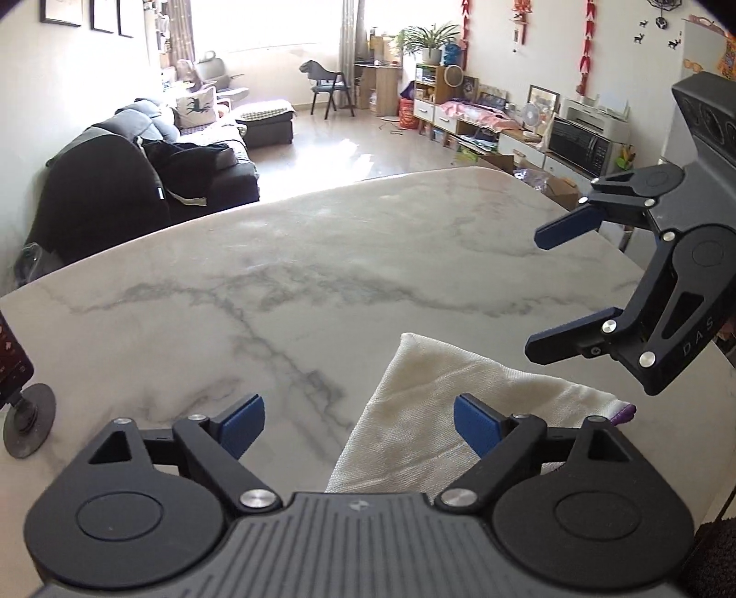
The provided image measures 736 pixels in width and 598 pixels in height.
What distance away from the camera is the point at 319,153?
277.0 centimetres

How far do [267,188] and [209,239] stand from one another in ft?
6.865

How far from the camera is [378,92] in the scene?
3.660m

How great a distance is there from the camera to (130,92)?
6.079ft

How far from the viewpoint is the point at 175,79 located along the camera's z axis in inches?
119.56

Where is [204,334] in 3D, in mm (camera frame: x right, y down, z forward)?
(-133, 15, 273)

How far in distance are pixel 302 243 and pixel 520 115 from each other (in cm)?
279.1

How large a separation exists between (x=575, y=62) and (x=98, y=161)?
9.189ft

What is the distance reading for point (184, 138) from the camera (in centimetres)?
211.4

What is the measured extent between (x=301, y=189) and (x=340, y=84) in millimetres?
2592

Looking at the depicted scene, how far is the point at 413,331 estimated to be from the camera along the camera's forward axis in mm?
277

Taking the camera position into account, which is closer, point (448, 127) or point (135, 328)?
point (135, 328)

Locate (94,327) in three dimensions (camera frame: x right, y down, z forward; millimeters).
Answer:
(-272, 11, 275)

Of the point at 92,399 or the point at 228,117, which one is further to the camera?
the point at 228,117

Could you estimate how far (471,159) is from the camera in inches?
103.63

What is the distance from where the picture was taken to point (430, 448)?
20.3 centimetres

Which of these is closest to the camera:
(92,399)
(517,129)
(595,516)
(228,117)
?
(595,516)

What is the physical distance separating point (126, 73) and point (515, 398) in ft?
10.418

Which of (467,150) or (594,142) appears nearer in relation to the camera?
(594,142)

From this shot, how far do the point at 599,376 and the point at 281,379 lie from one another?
0.263 metres

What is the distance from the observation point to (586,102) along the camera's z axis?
5.060ft

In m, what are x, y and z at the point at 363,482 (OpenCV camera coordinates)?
(0.003, 0.099, 0.187)

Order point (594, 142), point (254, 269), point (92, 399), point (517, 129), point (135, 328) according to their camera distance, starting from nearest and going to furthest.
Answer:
point (92, 399) < point (135, 328) < point (254, 269) < point (594, 142) < point (517, 129)
